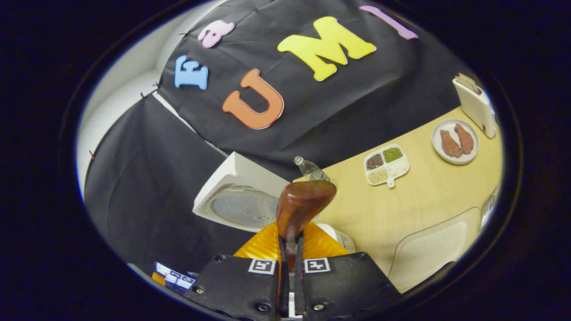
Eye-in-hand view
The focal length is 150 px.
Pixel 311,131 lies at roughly 66 centimeters from the camera.
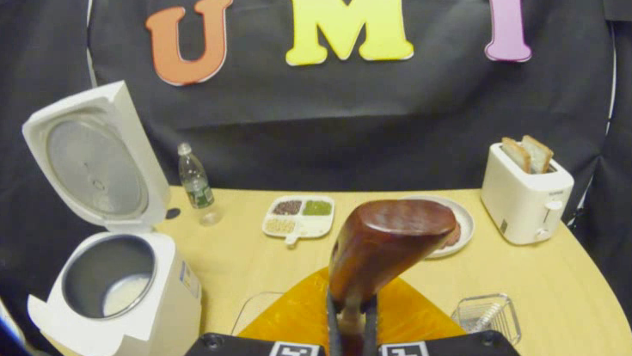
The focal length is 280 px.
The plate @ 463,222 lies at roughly 53 centimeters from the camera.
